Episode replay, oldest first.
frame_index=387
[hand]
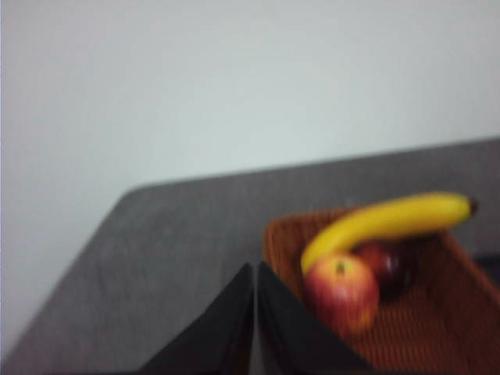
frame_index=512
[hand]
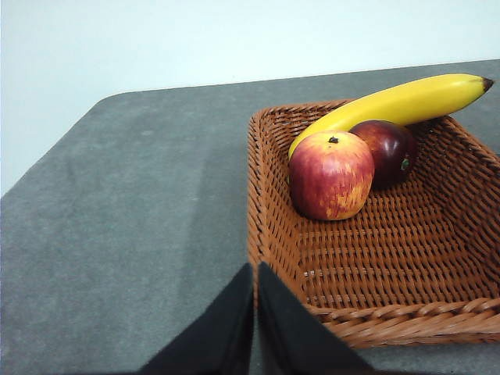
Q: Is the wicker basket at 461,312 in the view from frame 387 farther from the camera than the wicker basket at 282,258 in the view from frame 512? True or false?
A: true
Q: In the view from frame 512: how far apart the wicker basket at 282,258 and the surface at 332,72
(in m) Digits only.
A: 0.550
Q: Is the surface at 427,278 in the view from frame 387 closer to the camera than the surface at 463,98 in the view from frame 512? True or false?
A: false
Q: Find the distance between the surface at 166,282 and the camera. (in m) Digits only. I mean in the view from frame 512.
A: 0.280
